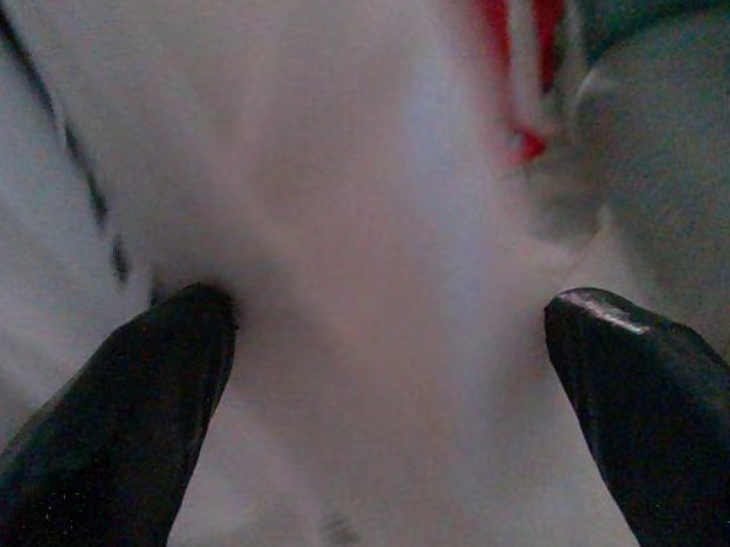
i need the depth for pixel (549, 355)
[centimeters]
Answer: 9.8 cm
So how far is pixel (536, 297) from pixel (611, 53)? [centimeters]
Answer: 80.5 cm
What's the depth of pixel (623, 72) in this frame? [centimeters]
Answer: 69.7 cm
Is pixel (587, 126) less than 100 cm away from where the picture was taken? Return a boolean.
Answer: True
In the actual world, pixel (669, 130) is how far from pixel (623, 72)? [centimeters]
Answer: 16.1 cm
Estimate depth: pixel (536, 297). [centimeters]
Answer: 9.7 cm
